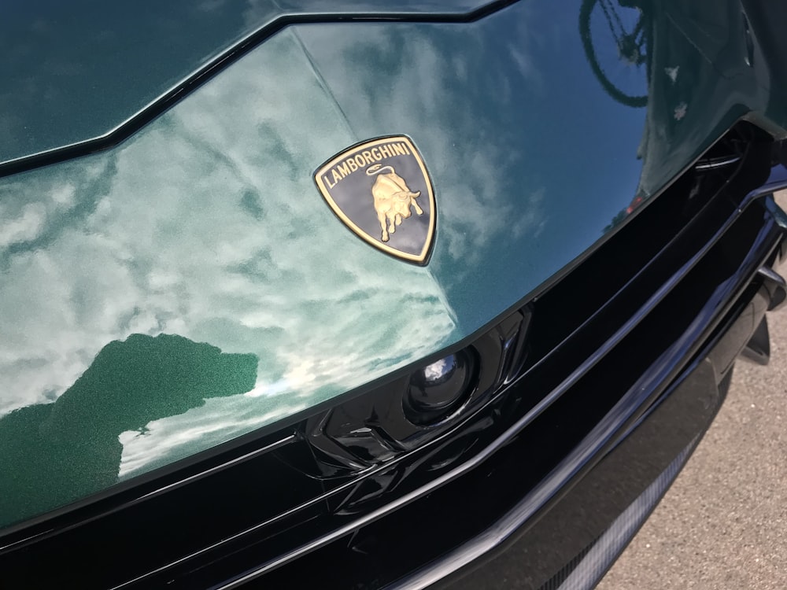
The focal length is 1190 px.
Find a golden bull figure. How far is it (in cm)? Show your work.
Pixel: (391, 198)
Endpoints: (382, 164), (395, 230)
Size in the image = sqrt((395 - 382)^2 + (230 - 164)^2) = 67 px
True size ≈ 3.5 cm
Depth = focal length * true size / size in the image = 1190 * 3.5 / 67 = 62.2 cm
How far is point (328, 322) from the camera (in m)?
0.601
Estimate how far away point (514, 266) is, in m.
0.645
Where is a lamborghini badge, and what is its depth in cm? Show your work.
Pixel: (383, 196)
Endpoints: (344, 152), (427, 254)
Size in the image = sqrt((427 - 344)^2 + (254 - 152)^2) = 132 px
True size ≈ 6.9 cm
Depth = focal length * true size / size in the image = 1190 * 6.9 / 132 = 62.2 cm
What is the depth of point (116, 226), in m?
0.593
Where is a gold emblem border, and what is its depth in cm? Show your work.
Pixel: (359, 230)
Endpoints: (341, 151), (428, 253)
Size in the image = sqrt((428 - 341)^2 + (253 - 151)^2) = 134 px
True size ≈ 7.0 cm
Depth = focal length * true size / size in the image = 1190 * 7.0 / 134 = 62.2 cm
